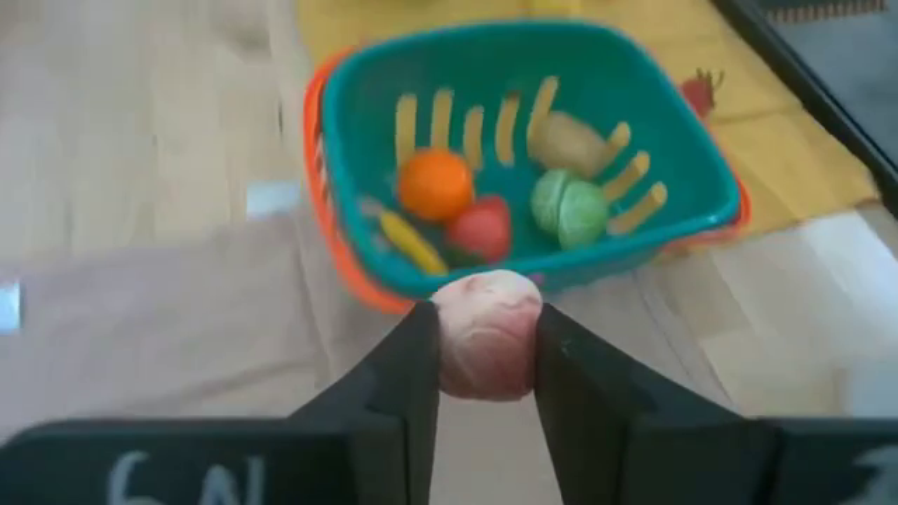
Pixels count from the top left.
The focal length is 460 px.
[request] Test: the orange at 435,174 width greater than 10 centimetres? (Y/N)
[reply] N
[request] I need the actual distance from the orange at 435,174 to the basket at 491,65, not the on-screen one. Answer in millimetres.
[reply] approx 82 millimetres
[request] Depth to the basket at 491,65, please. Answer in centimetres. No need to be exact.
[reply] Approximately 30 centimetres.
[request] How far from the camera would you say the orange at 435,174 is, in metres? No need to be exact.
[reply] Its depth is about 0.29 metres.
